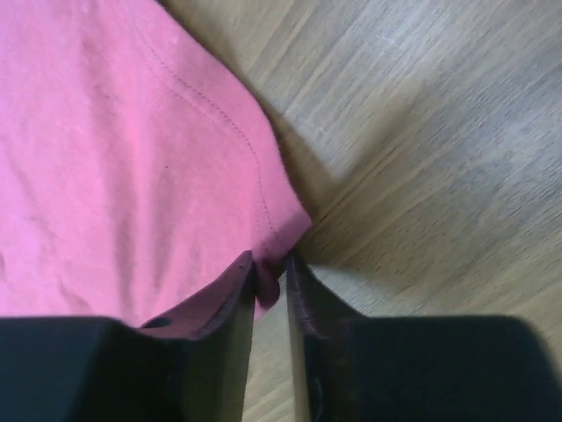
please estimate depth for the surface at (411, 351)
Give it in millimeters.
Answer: Approximately 32 millimeters.
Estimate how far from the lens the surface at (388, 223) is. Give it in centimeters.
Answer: Maybe 13.6 centimeters.
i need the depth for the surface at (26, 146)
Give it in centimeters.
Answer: It's roughly 18.6 centimeters from the lens.
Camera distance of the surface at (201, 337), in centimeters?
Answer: It's roughly 6.7 centimeters from the lens.
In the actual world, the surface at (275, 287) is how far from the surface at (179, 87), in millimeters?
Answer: Just about 94 millimeters.
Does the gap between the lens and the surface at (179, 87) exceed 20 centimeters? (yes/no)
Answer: no
